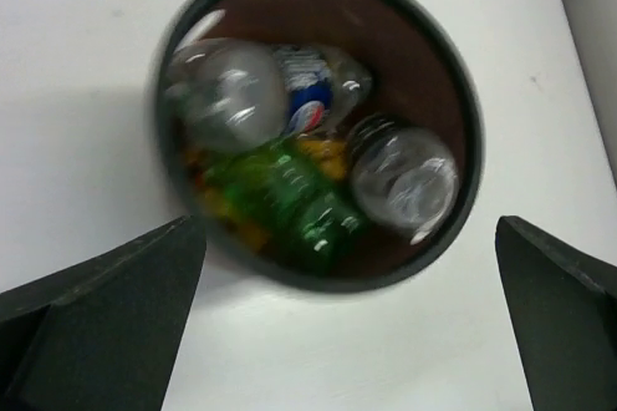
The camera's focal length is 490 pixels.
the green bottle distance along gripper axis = 4 inches
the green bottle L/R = left
